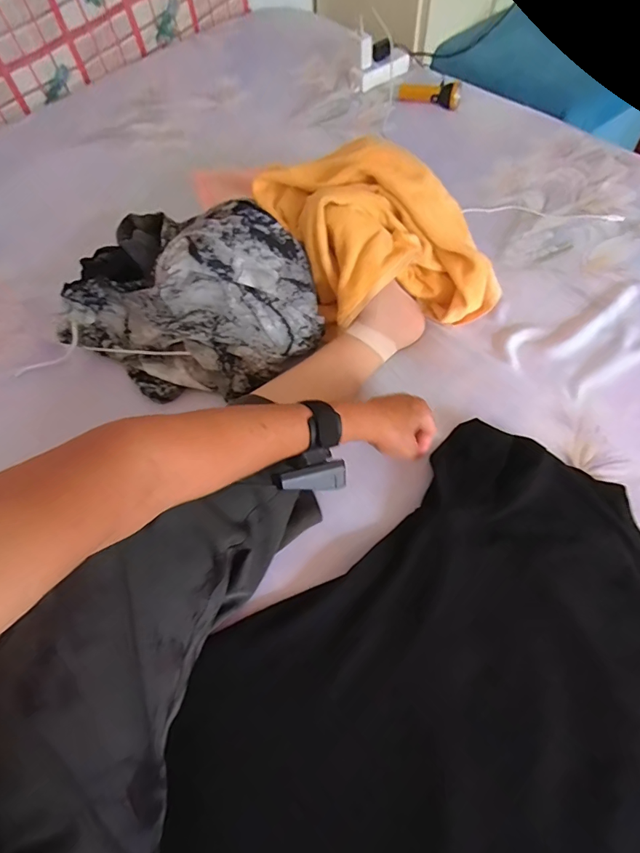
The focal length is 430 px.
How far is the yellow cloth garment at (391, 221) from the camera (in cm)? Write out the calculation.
Endpoints: (351, 141), (459, 324)
True size ≈ 28.6 cm
Size in pixels = sqrt((459 - 351)^2 + (324 - 141)^2) = 212 px
Distance = focal length * true size / size in pixels = 430 * 28.6 / 212 = 58.0 cm
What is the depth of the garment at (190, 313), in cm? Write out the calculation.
Endpoints: (58, 329), (324, 329)
True size ≈ 35.4 cm
Size in pixels = 324 - 58 = 266 px
Distance = focal length * true size / size in pixels = 430 * 35.4 / 266 = 57.2 cm
